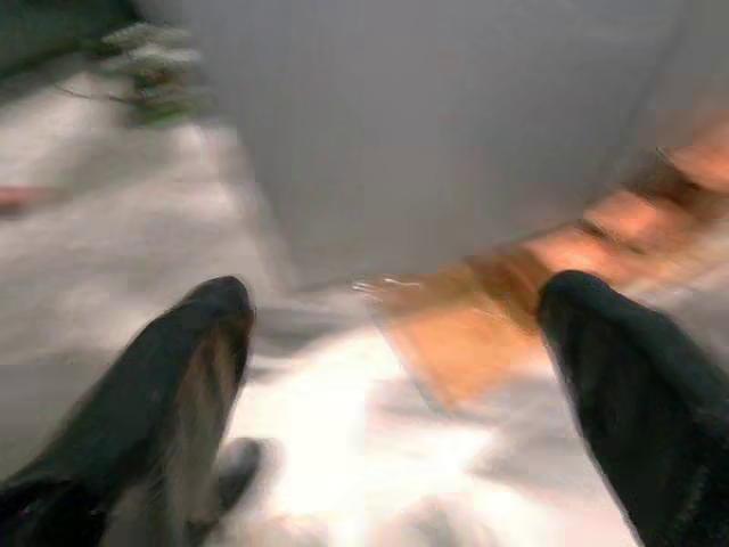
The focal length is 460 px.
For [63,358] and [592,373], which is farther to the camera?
[63,358]

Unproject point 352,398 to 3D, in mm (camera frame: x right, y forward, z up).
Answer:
(-18, 807, -227)

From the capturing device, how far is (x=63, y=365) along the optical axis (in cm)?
88.2

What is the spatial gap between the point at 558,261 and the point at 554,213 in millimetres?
82

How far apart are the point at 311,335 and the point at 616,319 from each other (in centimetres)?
81.9

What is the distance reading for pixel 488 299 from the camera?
865mm

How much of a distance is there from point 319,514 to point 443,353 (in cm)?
33.1

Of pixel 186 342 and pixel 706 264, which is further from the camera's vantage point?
pixel 706 264

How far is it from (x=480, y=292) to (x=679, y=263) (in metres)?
0.385

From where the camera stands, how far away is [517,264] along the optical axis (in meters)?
0.790

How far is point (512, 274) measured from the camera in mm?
811

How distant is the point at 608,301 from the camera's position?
8.1 centimetres

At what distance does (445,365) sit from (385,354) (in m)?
0.109

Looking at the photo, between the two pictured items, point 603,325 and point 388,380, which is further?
point 388,380

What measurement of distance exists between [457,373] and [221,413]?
0.760 meters

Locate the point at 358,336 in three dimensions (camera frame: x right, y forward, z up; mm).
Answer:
(-9, 861, -128)

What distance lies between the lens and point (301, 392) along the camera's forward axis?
2.695 ft

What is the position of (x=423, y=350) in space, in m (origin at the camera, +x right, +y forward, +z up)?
(0.109, 0.830, -0.148)

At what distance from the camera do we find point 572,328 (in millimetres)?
88

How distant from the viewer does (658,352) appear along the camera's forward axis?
0.217 ft

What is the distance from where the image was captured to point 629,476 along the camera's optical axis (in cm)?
7.2
